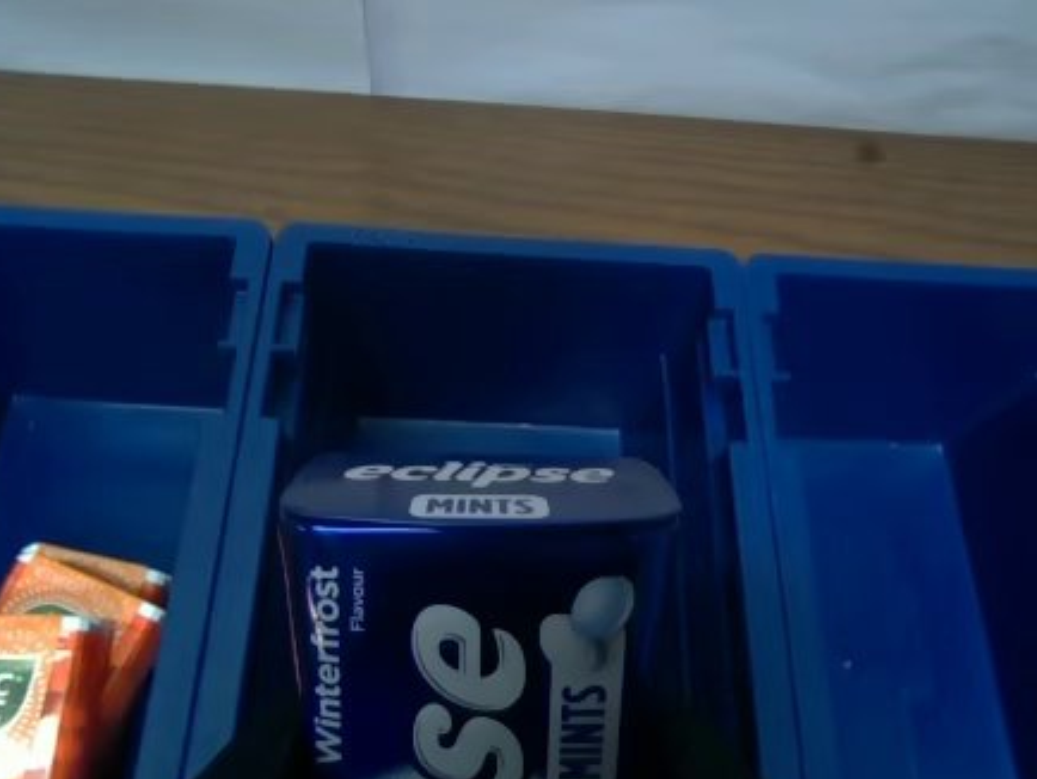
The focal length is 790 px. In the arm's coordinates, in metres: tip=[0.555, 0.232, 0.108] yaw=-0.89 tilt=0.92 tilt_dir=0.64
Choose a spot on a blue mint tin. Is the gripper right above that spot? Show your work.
Blue mint tin: at (476, 634)
Where the gripper would land: (502, 677)
Gap right in the picture ≈ -0.004 m
Gap up in the picture ≈ 0.000 m
Picture right, in the arm's axes = (cos(yaw), sin(yaw)) = (cos(-0.89), sin(-0.89)) = (0.629, -0.777)
Picture up, in the arm's axes = (-sin(yaw), cos(yaw)) = (0.777, 0.629)
Move = gap right * picture right + gap up * picture up = -0.004 * (0.629, -0.777) + 0.000 * (0.777, 0.629) = (-0.003, 0.003) m
Goal = tip + move = (0.555, 0.232) + (-0.003, 0.003) = (0.552, 0.235) m
Distance to move = sqrt((-0.003)^2 + 0.003^2) = 0.004 m
Lined up (within 0.02 m)? 0.004 < 0.02, so yes
